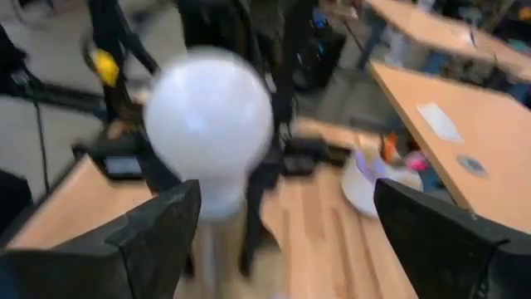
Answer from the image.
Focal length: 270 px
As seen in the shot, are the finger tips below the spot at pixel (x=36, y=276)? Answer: No.
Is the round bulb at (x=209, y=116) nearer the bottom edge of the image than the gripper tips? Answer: No.
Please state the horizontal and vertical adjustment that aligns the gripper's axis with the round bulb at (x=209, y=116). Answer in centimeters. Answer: Shift 3.2 cm left and 3.0 cm up.
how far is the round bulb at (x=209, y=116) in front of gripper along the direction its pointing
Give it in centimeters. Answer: About 1.3 cm along the axis.
